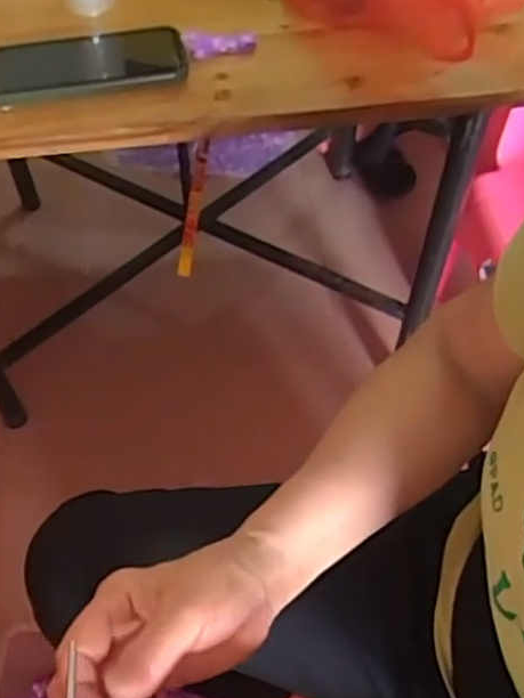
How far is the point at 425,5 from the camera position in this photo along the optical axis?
0.623 meters

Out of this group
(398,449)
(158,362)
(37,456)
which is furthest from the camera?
(158,362)

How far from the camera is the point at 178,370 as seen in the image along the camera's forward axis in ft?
4.747

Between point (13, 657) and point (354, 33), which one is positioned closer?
point (354, 33)

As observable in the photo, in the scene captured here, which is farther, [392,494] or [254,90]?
[254,90]

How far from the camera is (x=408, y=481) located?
456 mm

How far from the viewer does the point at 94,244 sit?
61.07 inches

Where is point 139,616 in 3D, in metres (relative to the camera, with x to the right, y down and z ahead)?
(-0.064, 0.140, 0.383)

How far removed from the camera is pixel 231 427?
4.812 ft

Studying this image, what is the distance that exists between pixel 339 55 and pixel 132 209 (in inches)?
39.70

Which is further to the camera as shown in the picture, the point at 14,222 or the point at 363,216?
the point at 363,216

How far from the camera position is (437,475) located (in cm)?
47.1

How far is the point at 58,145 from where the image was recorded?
58.1cm

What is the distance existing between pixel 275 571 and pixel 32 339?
34.87 inches

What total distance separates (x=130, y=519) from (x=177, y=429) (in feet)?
2.585

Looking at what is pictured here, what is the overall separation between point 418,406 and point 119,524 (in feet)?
1.021

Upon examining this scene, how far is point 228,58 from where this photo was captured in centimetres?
63.0

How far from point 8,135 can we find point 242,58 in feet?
0.676

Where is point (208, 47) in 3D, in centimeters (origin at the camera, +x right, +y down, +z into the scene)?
(-4.6, -25.3, 62.7)

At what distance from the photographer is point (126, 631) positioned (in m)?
0.379

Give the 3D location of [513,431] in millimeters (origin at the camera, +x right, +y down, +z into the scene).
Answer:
(125, 42, 381)

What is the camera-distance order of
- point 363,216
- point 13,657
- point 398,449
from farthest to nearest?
point 363,216 > point 13,657 > point 398,449

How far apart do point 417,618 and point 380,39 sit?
1.551 feet
